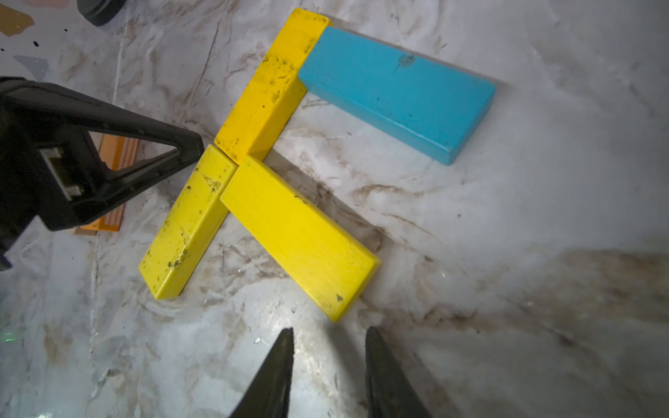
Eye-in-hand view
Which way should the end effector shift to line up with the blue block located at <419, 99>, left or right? right
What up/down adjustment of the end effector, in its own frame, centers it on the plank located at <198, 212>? 2.4 centimetres up
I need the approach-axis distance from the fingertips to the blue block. 4.3 centimetres
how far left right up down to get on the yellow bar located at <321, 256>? 0.4 centimetres to the left, 2.5 centimetres up
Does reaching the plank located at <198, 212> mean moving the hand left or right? left
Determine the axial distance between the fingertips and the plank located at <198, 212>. 5.8 centimetres
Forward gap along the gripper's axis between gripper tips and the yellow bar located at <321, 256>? 1.9 centimetres
